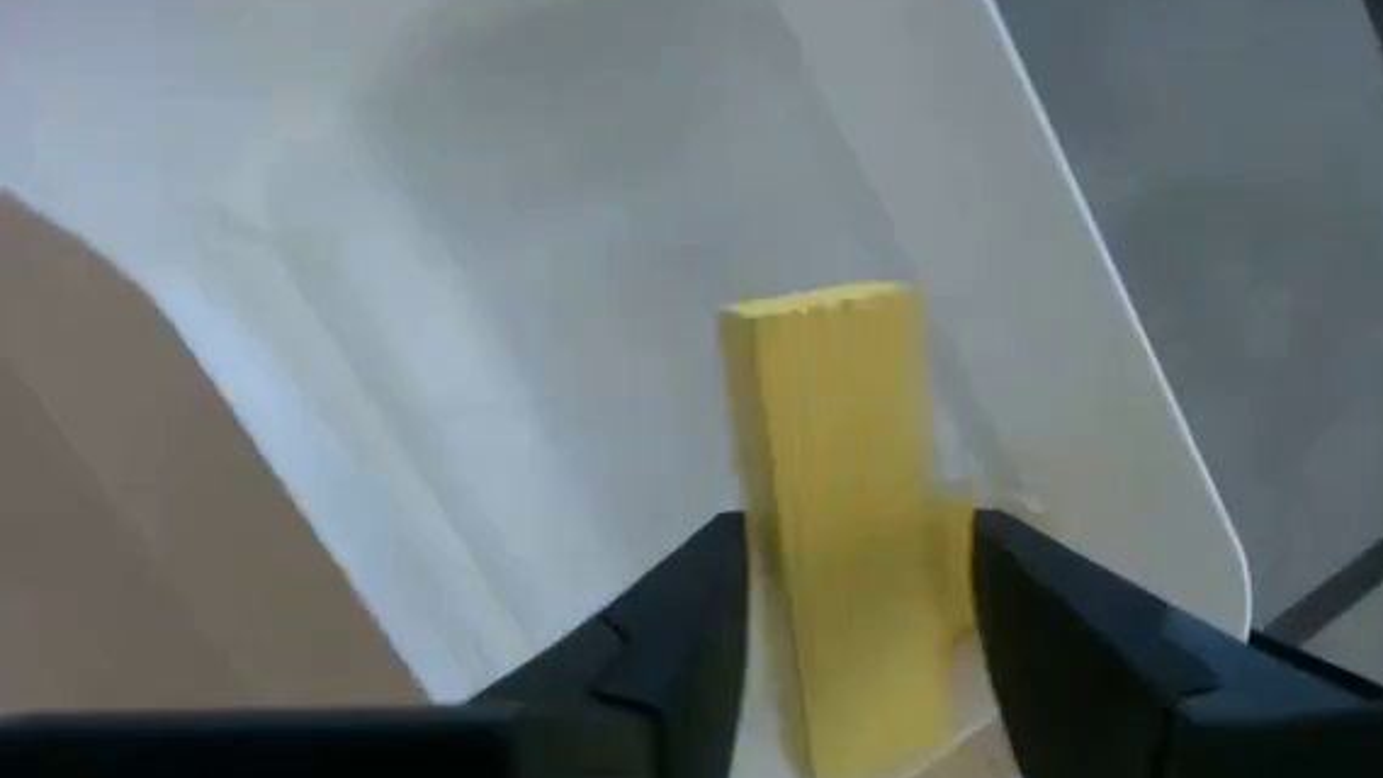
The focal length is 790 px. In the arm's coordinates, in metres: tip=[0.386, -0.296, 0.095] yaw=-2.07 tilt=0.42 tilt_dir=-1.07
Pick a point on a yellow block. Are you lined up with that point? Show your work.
Yellow block: at (837, 516)
Going straight down, the gripper lands at: (870, 542)
Error right in the image ~ -0.007 m
Error up in the image ~ 0.004 m
Image right, in the arm's axes = (cos(yaw), sin(yaw)) = (cos(-2.07), sin(-2.07)) = (-0.479, -0.878)
Image up, in the arm's axes = (-sin(yaw), cos(yaw)) = (0.878, -0.479)
Move = error right * image right + error up * image up = -0.007 * (-0.479, -0.878) + 0.004 * (0.878, -0.479) = (0.007, 0.004) m
Goal = tip + move = (0.386, -0.296) + (0.007, 0.004) = (0.393, -0.292) m
Distance to move = sqrt(0.007**2 + 0.004**2) = 0.008 m
Lined up (within 0.02 m)? 0.008 < 0.02, so yes
